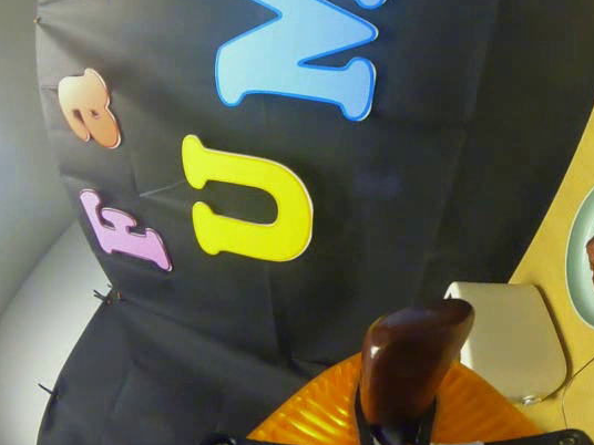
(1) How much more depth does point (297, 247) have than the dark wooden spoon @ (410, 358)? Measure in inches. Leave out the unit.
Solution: 25.8
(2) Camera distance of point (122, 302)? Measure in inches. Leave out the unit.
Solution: 36.0
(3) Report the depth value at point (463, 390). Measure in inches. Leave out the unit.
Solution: 3.6
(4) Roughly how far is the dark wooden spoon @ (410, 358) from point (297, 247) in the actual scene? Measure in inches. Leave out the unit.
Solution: 25.8
